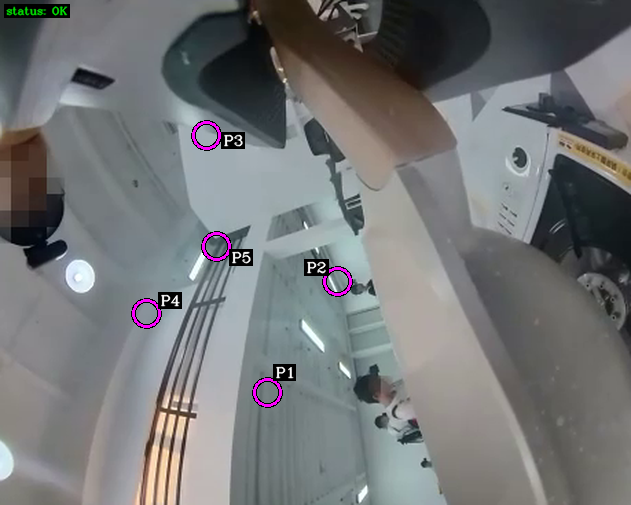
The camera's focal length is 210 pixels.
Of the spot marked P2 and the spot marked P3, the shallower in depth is the spot marked P3.
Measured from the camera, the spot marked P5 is 4.03 m away.
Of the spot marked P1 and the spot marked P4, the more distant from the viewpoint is the spot marked P4.
